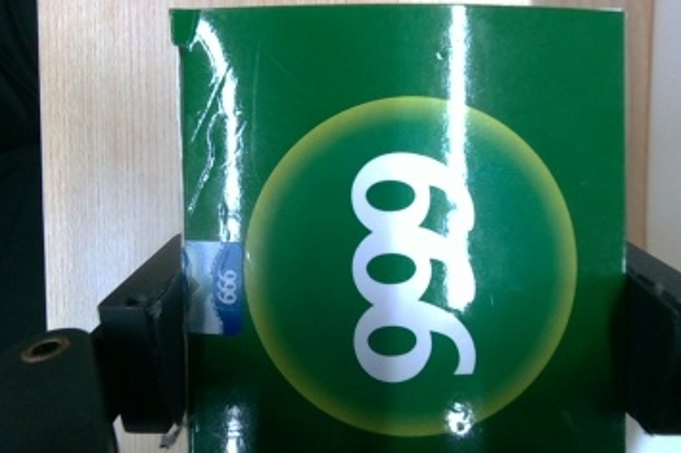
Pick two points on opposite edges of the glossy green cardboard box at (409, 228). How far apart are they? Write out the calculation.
Physical span ≈ 7.6 cm
Edges: (187, 228), (622, 228)
Apparent span = 622 - 187 = 435 px
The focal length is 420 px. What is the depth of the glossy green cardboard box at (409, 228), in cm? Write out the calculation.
Depth = focal length × physical span / apparent span = 420 × 7.6 / 435 = 7.3 cm
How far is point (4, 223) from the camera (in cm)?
44.7
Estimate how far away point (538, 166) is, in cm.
7.1
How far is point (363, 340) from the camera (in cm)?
7.1
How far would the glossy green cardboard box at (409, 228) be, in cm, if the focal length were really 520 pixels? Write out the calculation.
Depth = focal length × physical span / apparent span = 520 × 7.6 / 435 = 9.1 cm
